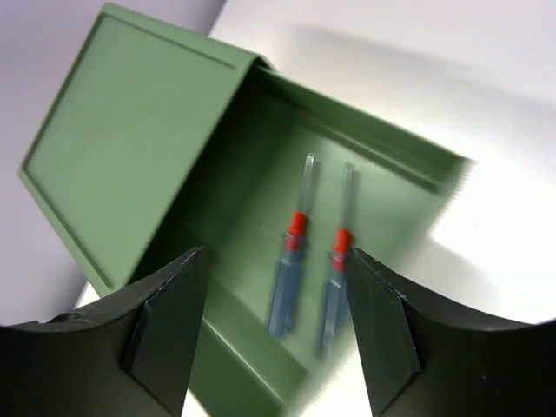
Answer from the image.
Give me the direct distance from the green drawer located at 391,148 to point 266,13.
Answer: 16.3 inches
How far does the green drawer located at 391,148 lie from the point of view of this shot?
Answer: Roughly 8.2 inches from the viewpoint.
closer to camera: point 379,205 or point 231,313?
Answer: The nearer one is point 379,205.
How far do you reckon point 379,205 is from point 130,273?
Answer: It's about 6.6 inches.
